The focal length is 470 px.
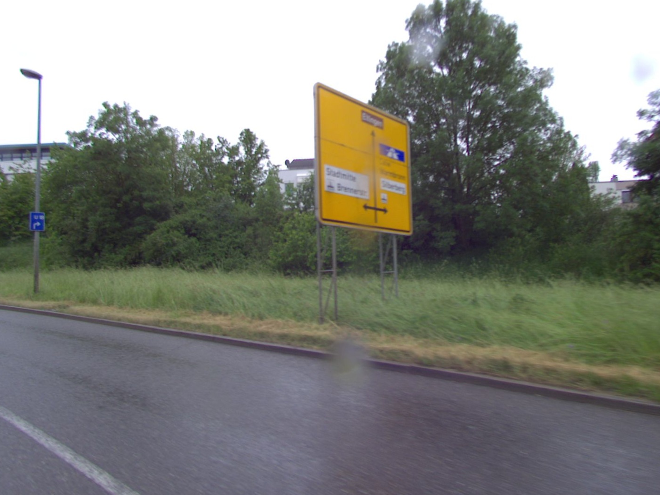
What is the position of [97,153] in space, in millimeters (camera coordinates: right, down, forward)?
(-12944, -5100, 26115)

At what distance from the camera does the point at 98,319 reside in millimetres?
11104

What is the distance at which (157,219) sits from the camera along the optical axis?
2892cm

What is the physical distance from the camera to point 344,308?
8718 millimetres

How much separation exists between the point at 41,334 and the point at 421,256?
19.0 meters

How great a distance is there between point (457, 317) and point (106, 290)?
1096cm

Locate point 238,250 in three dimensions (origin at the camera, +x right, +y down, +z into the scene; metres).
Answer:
(-5.35, 0.14, 27.42)

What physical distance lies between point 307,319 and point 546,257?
17051 mm

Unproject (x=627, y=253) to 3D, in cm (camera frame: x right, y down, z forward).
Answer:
(1164, 24, 1824)

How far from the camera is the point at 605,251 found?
18.3m

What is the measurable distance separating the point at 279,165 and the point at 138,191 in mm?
13381

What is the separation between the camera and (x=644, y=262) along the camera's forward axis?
732 inches

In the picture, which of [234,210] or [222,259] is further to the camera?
[234,210]

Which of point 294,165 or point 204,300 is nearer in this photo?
point 204,300

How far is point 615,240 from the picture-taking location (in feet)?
66.0

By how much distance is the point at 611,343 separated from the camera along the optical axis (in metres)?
5.86

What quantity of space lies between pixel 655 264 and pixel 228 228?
71.8 ft

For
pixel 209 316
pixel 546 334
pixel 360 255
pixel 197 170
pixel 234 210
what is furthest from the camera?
pixel 197 170

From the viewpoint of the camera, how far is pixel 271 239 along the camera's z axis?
2718 cm

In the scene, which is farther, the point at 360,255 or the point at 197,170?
the point at 197,170

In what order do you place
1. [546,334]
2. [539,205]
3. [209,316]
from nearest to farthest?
[546,334] → [209,316] → [539,205]

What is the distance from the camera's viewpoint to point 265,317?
30.3 feet

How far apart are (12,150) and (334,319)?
64.9 meters
